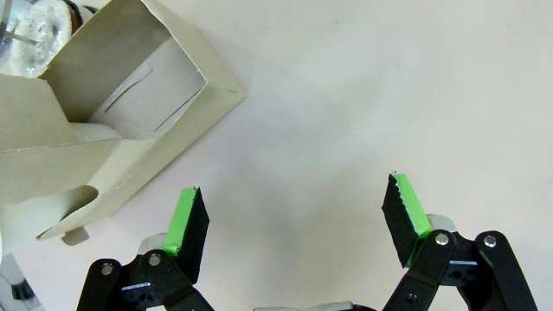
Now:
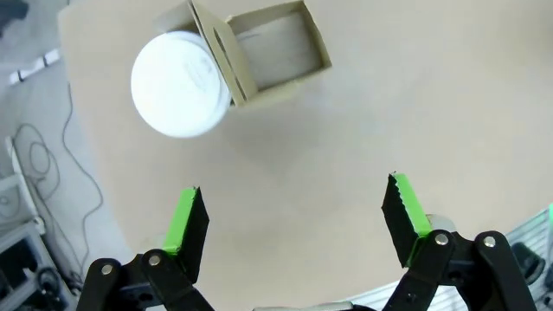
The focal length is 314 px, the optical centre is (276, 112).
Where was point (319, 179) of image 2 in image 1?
[306, 279]
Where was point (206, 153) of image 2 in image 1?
hidden
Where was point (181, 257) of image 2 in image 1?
on the gripper
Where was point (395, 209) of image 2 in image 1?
on the gripper
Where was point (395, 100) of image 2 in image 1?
[392, 103]
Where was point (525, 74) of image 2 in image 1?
out of view
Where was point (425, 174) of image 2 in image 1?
[489, 209]
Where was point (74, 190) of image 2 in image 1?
hidden
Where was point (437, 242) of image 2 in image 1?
on the gripper
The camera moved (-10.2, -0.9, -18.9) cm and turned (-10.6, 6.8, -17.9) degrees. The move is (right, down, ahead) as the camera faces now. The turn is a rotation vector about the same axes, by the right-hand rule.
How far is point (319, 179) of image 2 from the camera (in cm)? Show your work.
Same point in image 1: (306, 279)
Lens distortion: too large to triangulate
Depth: about 43.8 cm
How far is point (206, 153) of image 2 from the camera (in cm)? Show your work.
Same point in image 1: hidden, so can't triangulate
Depth: about 44.0 cm
